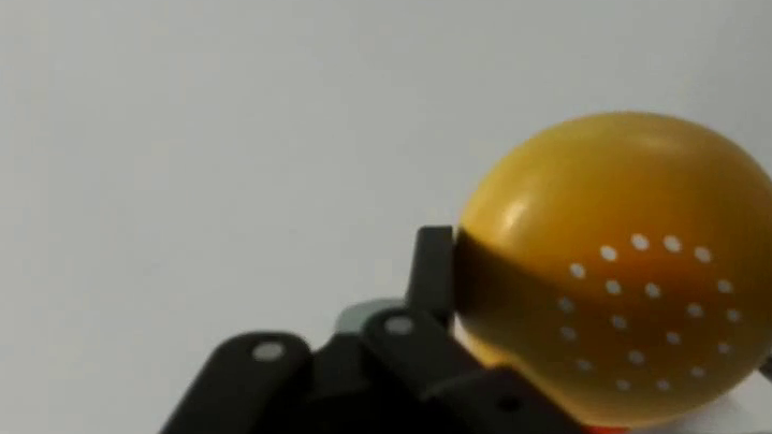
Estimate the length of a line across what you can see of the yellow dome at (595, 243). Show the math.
Physical size ≈ 6.7 cm
Endpoints: (486, 177), (768, 349)
Size in pixels = sqrt((768 - 486)^2 + (349 - 177)^2) = 330 px
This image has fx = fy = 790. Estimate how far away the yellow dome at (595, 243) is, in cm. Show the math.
Distance = focal length * physical size / size in pixels = 790 * 6.7 / 330 = 16.0 cm
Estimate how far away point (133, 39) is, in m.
0.238
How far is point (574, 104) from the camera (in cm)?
25.6
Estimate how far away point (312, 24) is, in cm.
24.1
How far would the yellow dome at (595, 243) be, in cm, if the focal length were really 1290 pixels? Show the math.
Distance = focal length * physical size / size in pixels = 1290 * 6.7 / 330 = 26.2 cm
